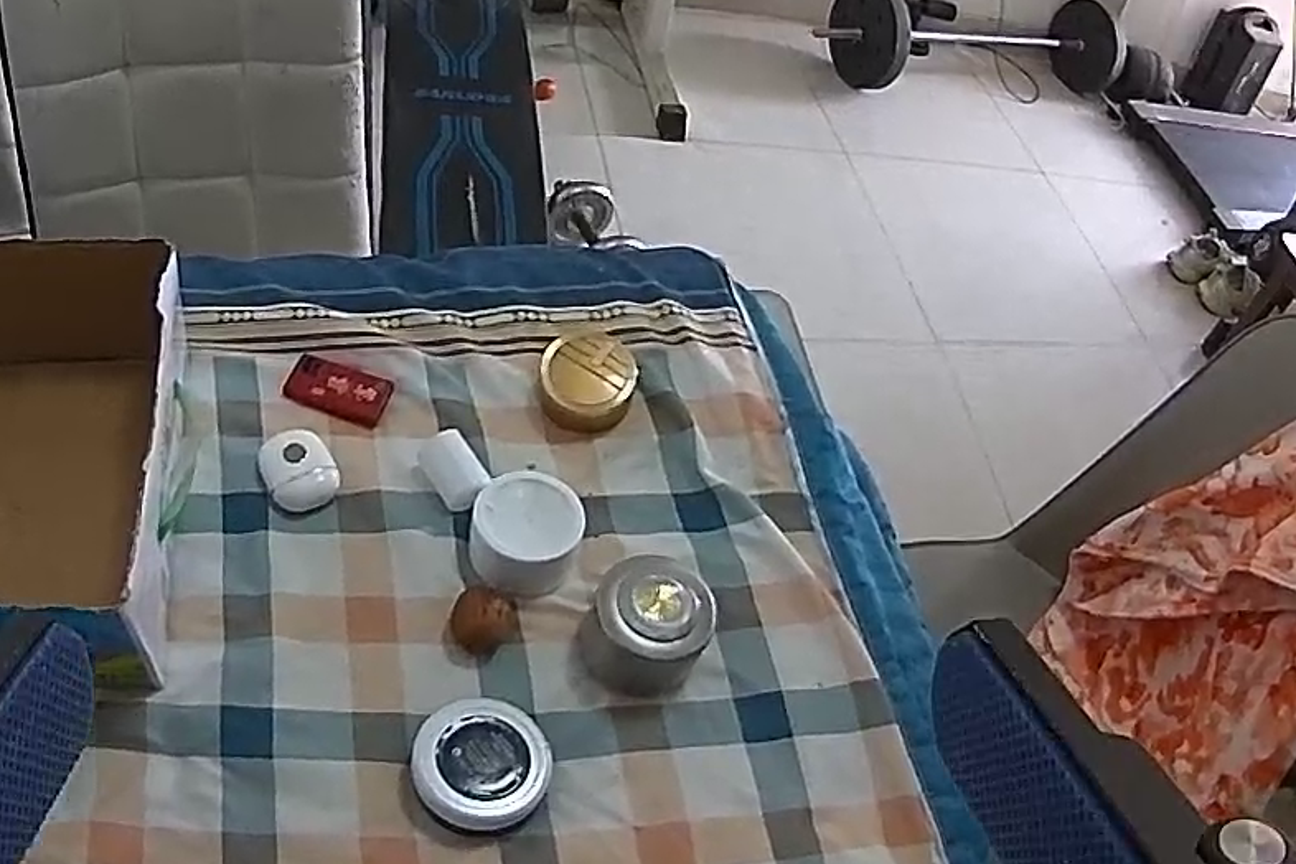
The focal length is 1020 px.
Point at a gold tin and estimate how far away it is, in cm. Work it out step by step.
Position in the image: (587, 381)
Endpoints: (534, 372), (636, 392)
Size in pixels = √((636 - 534)² + (392 - 372)²) = 104 px
Actual size ≈ 6.0 cm
Distance = focal length · actual size / size in pixels = 1020 · 6.0 / 104 = 58.8 cm
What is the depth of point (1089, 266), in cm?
211.3
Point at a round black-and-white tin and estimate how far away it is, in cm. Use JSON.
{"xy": [482, 764], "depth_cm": 42.5}
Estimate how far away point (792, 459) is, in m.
0.59
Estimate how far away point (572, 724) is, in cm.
45.0
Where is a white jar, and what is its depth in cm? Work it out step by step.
Position in the image: (528, 530)
Endpoints: (503, 593), (543, 472)
Size in pixels = √((543 - 503)² + (593 - 472)²) = 127 px
Actual size ≈ 6.6 cm
Distance = focal length · actual size / size in pixels = 1020 · 6.6 / 127 = 53.0 cm
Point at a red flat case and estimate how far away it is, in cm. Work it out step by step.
Position in the image: (338, 391)
Endpoints: (291, 371), (386, 408)
Size in pixels = √((386 - 291)² + (408 - 371)²) = 102 px
Actual size ≈ 5.7 cm
Distance = focal length · actual size / size in pixels = 1020 · 5.7 / 102 = 57.0 cm
